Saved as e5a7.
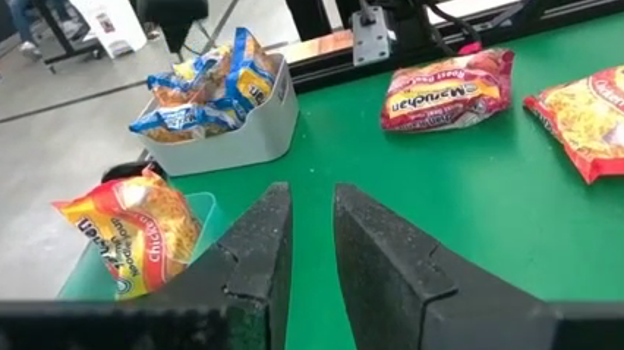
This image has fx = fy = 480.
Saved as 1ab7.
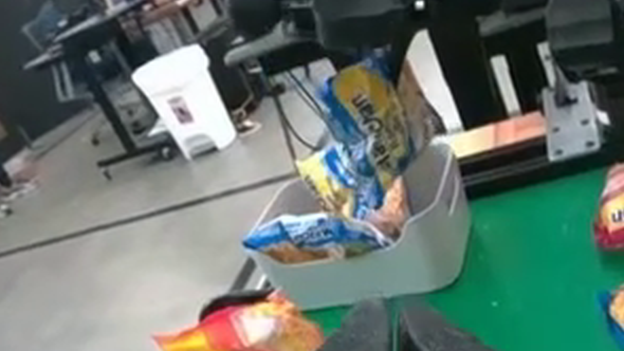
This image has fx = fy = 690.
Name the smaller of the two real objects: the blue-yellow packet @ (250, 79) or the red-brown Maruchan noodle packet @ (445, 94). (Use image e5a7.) the blue-yellow packet
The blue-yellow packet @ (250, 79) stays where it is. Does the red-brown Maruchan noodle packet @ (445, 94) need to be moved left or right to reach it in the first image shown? left
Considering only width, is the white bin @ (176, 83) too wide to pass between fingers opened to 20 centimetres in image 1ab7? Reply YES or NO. YES
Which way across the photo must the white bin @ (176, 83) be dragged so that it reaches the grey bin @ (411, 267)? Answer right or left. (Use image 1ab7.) right
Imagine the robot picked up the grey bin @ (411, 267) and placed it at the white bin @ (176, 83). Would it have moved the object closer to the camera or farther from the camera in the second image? farther
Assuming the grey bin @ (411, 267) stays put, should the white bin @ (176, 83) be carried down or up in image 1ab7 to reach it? down
